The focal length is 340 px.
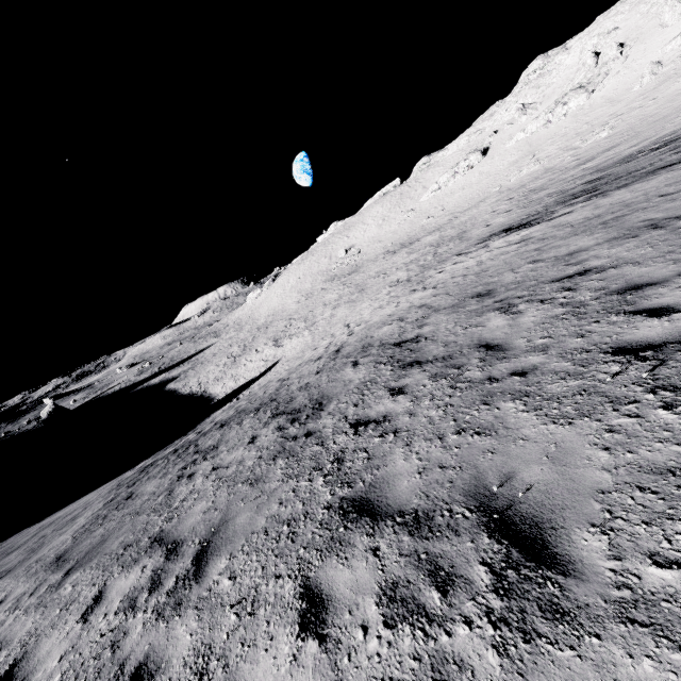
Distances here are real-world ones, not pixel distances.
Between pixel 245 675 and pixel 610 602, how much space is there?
288 cm

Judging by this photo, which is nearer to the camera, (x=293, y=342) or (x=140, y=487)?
(x=140, y=487)

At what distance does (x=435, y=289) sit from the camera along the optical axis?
15281 millimetres

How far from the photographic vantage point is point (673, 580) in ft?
6.94

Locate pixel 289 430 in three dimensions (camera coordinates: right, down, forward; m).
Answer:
(-1.16, 2.07, 7.82)

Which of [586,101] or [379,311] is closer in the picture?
[379,311]

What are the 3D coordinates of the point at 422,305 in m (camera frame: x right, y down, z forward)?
(3.24, -1.36, 13.36)

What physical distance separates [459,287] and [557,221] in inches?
254

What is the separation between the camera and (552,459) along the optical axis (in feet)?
11.1

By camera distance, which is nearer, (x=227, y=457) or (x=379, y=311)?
(x=227, y=457)

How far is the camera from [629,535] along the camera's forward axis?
2.44 meters

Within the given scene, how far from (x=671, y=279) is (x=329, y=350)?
13768mm

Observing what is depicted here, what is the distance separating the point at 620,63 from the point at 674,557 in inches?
2412

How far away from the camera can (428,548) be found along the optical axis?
3.13 metres

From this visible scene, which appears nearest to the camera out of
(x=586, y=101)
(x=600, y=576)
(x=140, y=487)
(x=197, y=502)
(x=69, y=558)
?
(x=600, y=576)

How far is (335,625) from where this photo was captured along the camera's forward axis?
2.90m

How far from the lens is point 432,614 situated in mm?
2609

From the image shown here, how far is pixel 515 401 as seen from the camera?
4.55 meters

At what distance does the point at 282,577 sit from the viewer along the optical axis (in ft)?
12.1

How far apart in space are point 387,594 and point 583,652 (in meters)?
1.41

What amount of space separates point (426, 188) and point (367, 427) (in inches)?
2720

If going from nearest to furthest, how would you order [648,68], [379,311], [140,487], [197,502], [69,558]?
[197,502] < [69,558] < [140,487] < [379,311] < [648,68]

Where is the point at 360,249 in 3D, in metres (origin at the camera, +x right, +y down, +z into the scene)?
(3.85, -17.80, 66.62)
